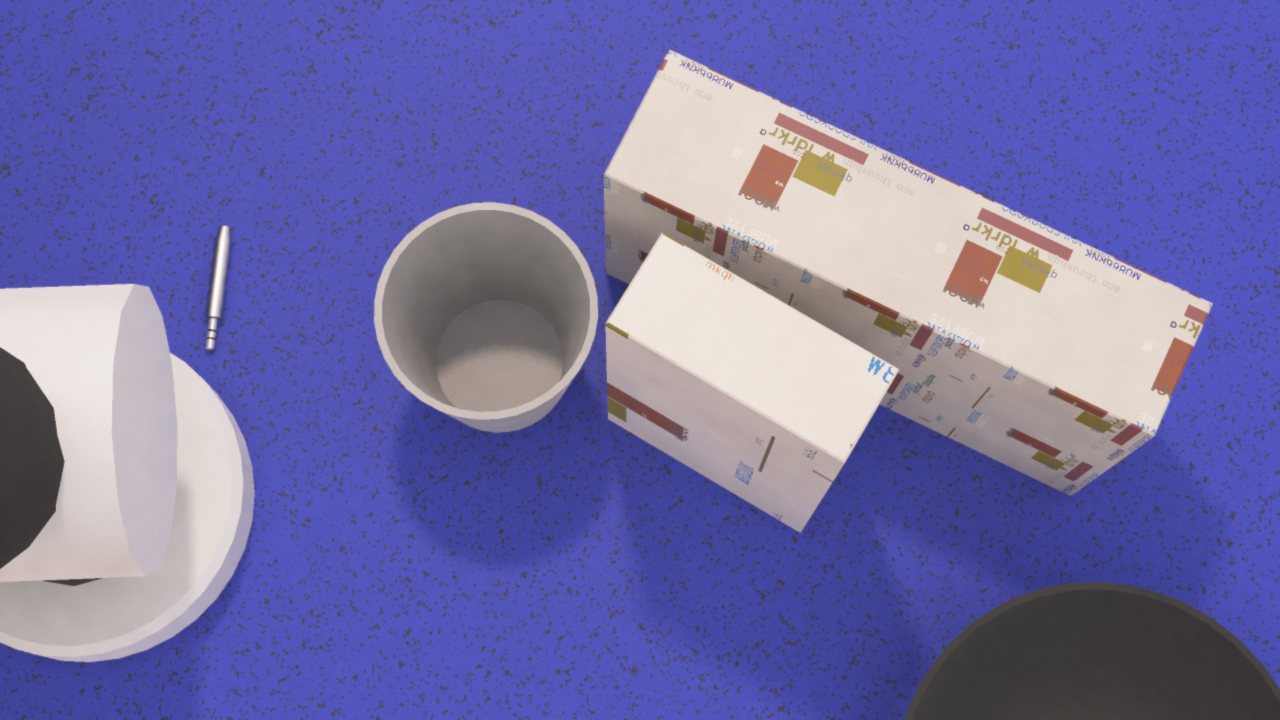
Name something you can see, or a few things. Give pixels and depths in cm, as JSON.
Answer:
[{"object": "box", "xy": [737, 382], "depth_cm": 70.9}, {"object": "plug", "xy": [218, 282], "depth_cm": 88.7}]

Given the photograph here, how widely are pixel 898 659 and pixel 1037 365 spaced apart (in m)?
0.174

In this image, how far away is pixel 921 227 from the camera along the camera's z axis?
2.484 ft

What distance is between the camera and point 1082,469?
829 millimetres

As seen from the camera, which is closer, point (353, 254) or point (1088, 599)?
point (1088, 599)

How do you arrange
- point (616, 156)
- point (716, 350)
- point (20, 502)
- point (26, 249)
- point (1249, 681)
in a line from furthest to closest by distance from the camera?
point (26, 249), point (1249, 681), point (616, 156), point (716, 350), point (20, 502)

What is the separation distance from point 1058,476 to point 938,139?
6.42 inches

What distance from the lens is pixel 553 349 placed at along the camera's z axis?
2.908ft

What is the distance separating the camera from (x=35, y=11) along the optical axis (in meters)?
0.922

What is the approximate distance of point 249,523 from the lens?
2.835 feet

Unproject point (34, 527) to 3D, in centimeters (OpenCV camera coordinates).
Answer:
(-19.3, 5.3, 65.4)

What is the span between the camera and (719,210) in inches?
29.83

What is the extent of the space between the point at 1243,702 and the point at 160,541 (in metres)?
0.435

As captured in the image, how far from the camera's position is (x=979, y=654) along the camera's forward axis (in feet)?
2.743

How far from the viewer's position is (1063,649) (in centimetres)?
85.0

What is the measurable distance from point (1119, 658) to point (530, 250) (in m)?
0.297

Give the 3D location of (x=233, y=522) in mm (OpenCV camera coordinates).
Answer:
(-167, 67, 840)

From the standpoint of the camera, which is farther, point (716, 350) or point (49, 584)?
point (49, 584)
